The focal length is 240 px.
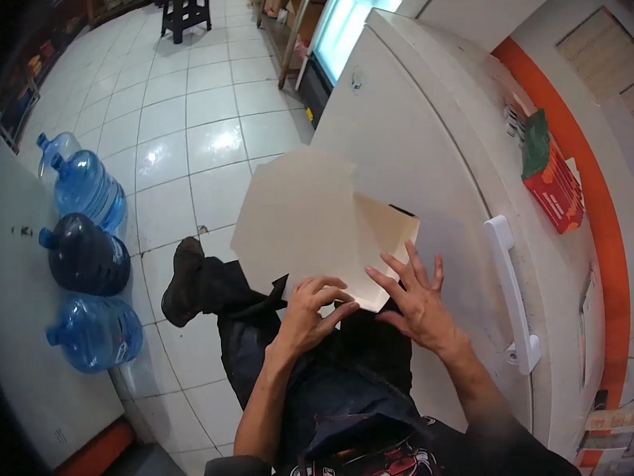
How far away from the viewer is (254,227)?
0.43m

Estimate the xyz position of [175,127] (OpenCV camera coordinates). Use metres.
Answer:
(-0.775, -0.584, 1.048)

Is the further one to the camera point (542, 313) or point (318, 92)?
point (318, 92)

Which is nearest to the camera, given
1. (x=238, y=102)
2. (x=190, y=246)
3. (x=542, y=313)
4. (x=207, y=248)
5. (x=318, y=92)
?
(x=542, y=313)

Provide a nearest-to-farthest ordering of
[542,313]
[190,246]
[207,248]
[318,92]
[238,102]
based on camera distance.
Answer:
[542,313] < [190,246] < [207,248] < [318,92] < [238,102]

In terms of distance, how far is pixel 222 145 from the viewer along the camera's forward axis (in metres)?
1.09

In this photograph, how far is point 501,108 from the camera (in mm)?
376

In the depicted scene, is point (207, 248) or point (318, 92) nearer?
point (207, 248)

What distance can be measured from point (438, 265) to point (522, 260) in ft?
0.50

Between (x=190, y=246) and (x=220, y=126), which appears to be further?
(x=220, y=126)

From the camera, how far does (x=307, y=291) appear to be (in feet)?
1.21

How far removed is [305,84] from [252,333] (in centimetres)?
118.1

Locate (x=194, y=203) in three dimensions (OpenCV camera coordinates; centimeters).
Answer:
(-55.5, -15.3, 98.8)

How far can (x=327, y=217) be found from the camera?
427mm

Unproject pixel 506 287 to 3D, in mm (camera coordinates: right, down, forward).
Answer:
(286, 76, 282)

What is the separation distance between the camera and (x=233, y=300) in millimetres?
465

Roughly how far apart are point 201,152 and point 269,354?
1051 mm

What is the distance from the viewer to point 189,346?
2.741ft

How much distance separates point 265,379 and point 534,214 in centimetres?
52.6

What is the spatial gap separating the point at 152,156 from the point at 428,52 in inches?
48.24

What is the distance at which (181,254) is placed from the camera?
1.757 feet

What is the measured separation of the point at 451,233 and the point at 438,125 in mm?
216

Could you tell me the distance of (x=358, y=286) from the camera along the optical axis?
44.4cm
